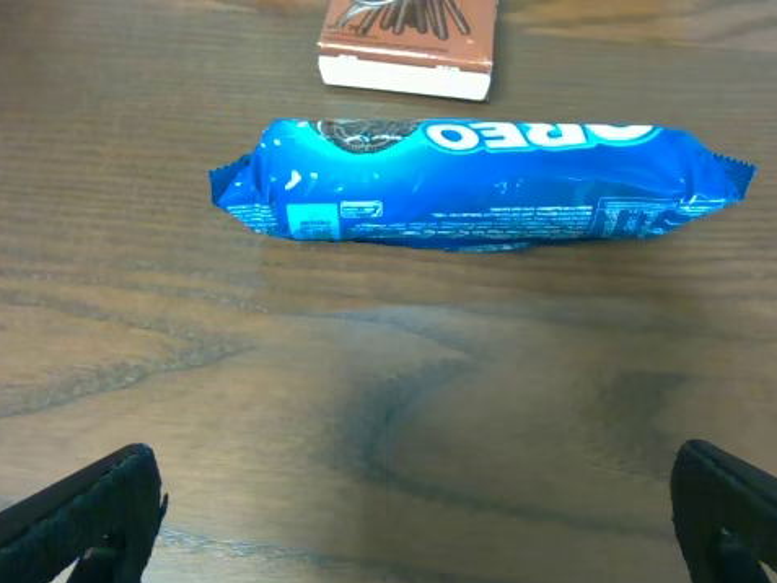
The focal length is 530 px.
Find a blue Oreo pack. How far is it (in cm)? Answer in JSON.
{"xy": [468, 186], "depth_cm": 17.5}
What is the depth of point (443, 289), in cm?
20.0
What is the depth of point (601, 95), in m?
0.248
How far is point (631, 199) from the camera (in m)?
0.179
